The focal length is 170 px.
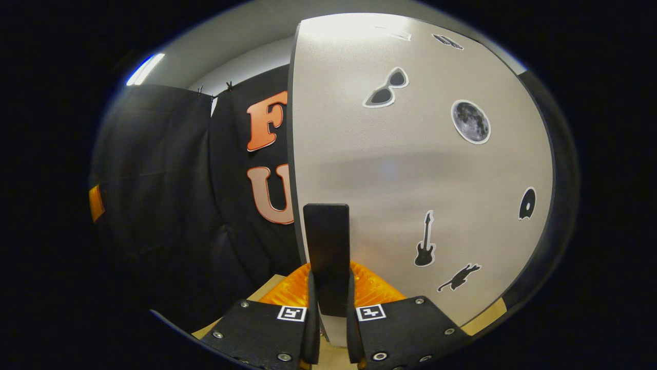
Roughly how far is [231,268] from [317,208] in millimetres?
906

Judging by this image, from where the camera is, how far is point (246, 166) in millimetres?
684

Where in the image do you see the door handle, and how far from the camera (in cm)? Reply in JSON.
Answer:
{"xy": [326, 252], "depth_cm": 11.9}

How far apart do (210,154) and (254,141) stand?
330mm

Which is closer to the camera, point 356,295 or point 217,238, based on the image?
point 356,295

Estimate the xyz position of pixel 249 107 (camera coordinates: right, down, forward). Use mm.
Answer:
(-389, -450, 638)

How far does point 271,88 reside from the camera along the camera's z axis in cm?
59.1

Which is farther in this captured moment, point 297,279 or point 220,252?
point 220,252

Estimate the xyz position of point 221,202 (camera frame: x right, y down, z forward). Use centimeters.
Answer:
(-57.8, 7.9, 74.0)

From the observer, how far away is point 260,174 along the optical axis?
661 mm

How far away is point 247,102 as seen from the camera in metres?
0.627

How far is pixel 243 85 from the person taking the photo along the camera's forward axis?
2.015 ft

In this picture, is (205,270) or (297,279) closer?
(297,279)

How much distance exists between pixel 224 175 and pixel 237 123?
30.9cm

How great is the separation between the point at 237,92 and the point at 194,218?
2.496ft

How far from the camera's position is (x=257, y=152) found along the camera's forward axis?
660mm

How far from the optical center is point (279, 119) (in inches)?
24.19

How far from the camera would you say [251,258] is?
0.701 meters
